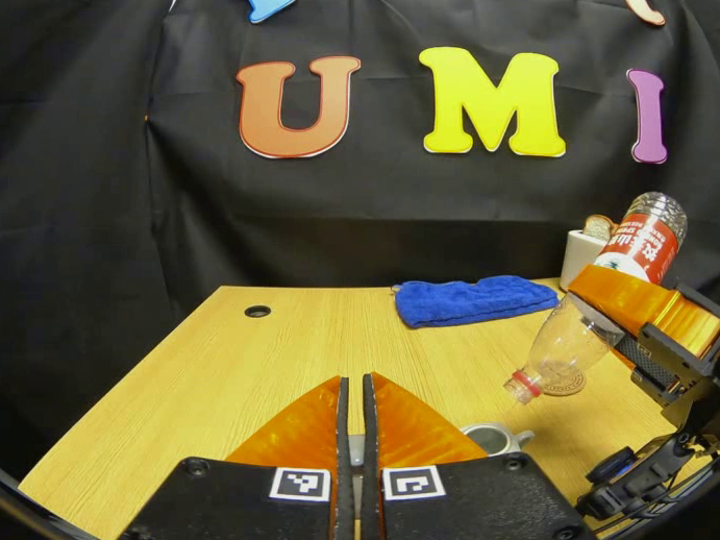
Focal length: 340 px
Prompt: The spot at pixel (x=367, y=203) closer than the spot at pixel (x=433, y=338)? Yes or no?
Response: no

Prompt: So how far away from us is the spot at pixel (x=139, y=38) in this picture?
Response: around 20.9 in

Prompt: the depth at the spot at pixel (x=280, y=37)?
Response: around 24.9 in

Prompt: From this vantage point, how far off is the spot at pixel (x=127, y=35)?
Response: around 19.5 in

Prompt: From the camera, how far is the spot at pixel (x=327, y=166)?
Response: around 27.3 in

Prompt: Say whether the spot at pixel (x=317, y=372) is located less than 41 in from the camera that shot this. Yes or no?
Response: yes

